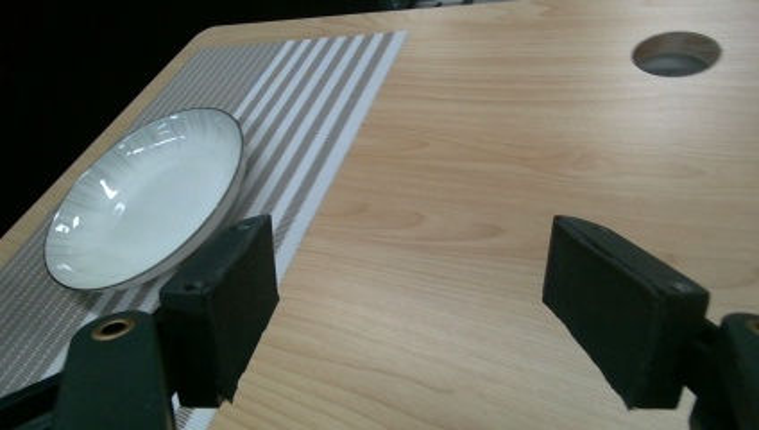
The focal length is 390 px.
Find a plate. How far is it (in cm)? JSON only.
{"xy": [145, 205], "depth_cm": 34.2}
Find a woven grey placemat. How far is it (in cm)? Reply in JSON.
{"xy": [296, 86], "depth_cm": 38.2}
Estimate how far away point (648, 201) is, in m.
0.21
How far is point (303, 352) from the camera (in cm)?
22.3
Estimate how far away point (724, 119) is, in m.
0.23
